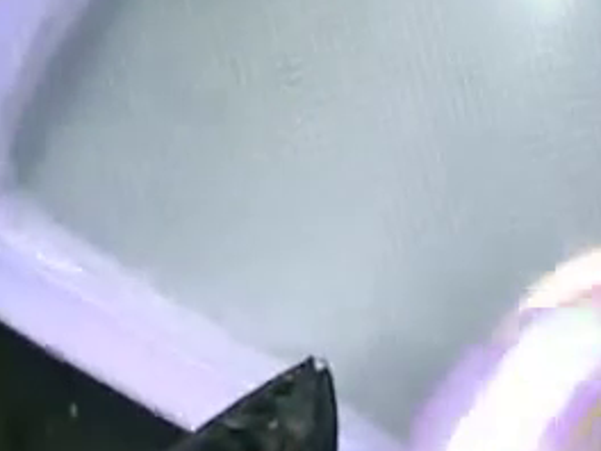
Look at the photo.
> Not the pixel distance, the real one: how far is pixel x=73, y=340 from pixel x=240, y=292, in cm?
2.8 cm
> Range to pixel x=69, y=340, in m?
0.179 m
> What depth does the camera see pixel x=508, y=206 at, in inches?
7.0 in
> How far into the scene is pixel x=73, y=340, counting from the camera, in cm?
17.9 cm
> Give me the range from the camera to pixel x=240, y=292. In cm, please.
18.0 cm
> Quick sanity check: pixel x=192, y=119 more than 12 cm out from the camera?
yes
